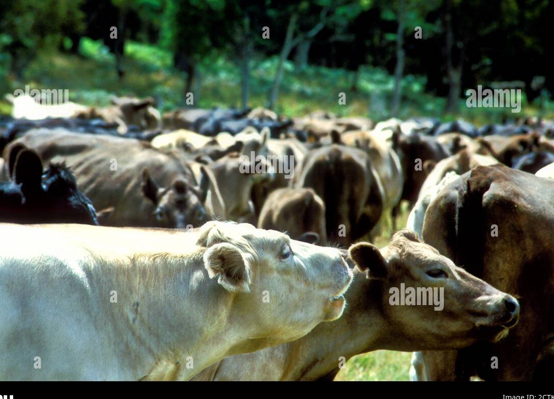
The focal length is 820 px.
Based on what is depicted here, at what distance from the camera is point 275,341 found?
418 cm

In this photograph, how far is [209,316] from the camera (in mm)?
3894

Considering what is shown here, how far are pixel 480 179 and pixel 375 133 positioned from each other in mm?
12128

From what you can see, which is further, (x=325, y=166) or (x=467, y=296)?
(x=325, y=166)

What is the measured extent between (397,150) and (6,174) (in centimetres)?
974

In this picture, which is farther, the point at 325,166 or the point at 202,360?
the point at 325,166

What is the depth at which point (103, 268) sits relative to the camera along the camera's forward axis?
380cm

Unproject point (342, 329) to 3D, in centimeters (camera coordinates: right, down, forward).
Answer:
(42, 83, 523)

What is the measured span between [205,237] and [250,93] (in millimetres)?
46057

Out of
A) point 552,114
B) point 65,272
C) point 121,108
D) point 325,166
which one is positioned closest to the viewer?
point 65,272

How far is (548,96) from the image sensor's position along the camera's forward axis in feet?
184

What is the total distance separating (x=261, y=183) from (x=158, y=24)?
1966 inches

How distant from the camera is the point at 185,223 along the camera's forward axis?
8.51m

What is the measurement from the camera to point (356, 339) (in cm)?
522

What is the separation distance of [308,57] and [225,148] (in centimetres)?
4809

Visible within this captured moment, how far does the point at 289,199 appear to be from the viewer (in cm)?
1001

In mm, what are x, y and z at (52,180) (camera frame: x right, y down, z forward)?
(-1913, -162, 6967)

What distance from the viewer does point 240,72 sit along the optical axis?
2004 inches

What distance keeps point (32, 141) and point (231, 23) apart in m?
29.7

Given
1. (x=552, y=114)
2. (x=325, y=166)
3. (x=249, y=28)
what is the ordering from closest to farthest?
1. (x=325, y=166)
2. (x=249, y=28)
3. (x=552, y=114)

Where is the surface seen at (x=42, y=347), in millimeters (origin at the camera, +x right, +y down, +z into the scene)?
(-997, 630, 3488)

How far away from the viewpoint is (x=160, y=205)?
8736mm
